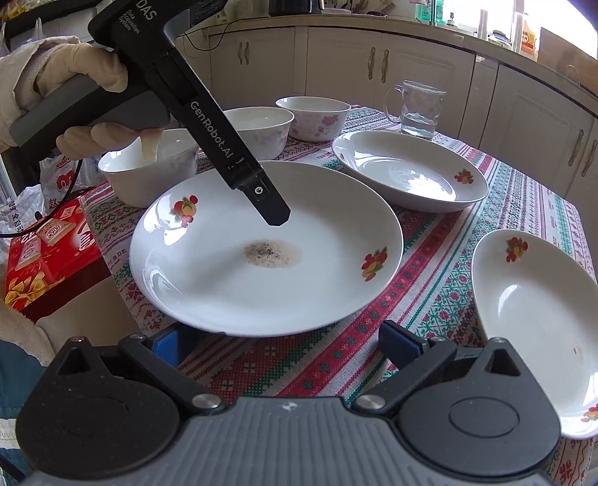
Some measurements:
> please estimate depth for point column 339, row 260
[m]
0.180m
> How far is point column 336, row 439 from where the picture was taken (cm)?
4.5cm
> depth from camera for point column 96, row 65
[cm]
10.2cm
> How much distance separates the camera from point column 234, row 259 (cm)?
17.8cm
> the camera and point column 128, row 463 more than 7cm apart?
No
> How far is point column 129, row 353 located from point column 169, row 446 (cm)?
4.3cm
